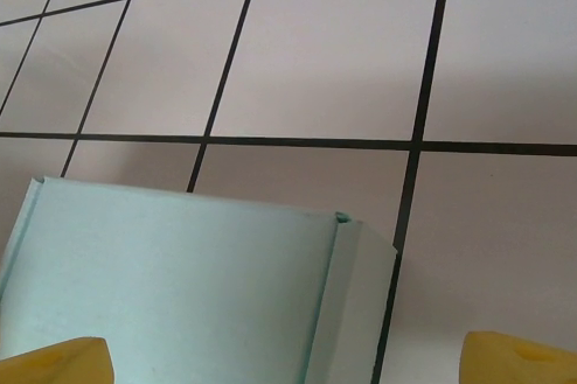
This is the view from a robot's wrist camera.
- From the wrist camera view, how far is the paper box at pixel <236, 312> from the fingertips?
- ~4.0 cm
